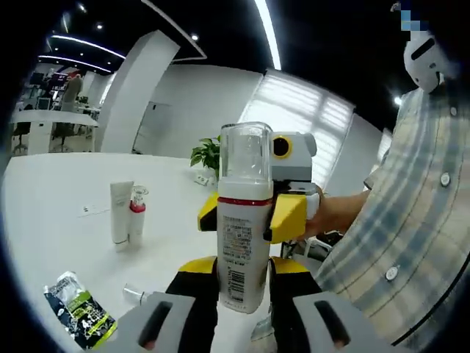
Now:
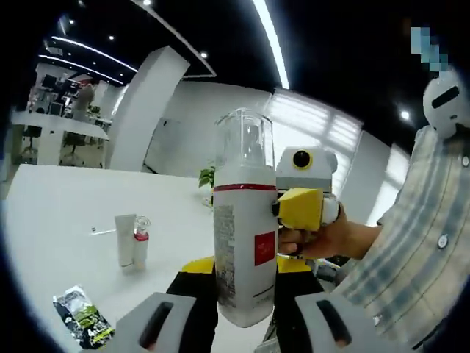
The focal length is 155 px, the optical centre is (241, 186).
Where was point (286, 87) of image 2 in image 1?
[278, 68]
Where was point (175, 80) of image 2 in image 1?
[165, 64]
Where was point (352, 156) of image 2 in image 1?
[343, 138]
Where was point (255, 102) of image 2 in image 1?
[246, 83]
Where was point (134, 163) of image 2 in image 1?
[123, 148]
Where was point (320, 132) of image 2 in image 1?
[312, 113]
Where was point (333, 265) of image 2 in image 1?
[325, 244]
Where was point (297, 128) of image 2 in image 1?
[288, 109]
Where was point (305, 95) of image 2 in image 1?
[298, 77]
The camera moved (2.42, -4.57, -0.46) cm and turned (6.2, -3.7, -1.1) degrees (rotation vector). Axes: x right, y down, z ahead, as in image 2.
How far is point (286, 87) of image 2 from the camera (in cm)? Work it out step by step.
Same point in image 1: (278, 68)
Lens distortion: too large to triangulate
Depth: about 196.5 cm
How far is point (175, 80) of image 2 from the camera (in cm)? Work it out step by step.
Same point in image 1: (165, 64)
Lens distortion: too large to triangulate
Depth: about 214.1 cm
